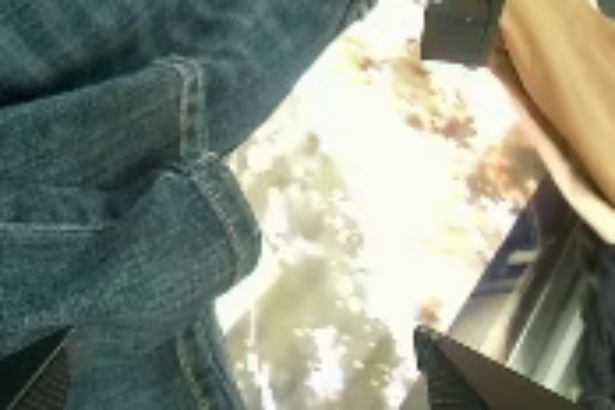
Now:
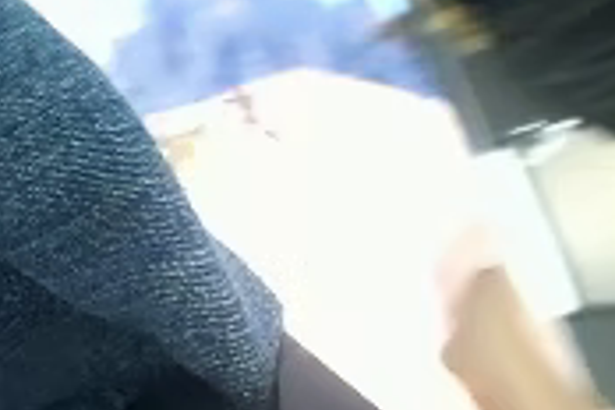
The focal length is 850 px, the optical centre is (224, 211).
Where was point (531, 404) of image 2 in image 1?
[572, 33]
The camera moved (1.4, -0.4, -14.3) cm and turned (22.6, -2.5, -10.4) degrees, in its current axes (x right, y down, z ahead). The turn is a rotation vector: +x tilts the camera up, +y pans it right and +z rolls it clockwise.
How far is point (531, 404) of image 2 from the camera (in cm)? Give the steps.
Match in image 1: (572, 33)
Lens distortion: small
Corrected for the turn = (572, 33) rotated by (-22.6, 2.5, 10.4) degrees = (617, 443)
Disparity in x = 617 - 531 = 86 px
Pixels from centre = 617 - 224 = 393 px
Depth = (focal length * move right - pixels from centre * move ahead) / disparity = (850 * 1.4 - 393 * (-14.3)) / 86 = (1190 - (-5619.9)) / 86 = 6809.9 / 86 = 79.2 cm
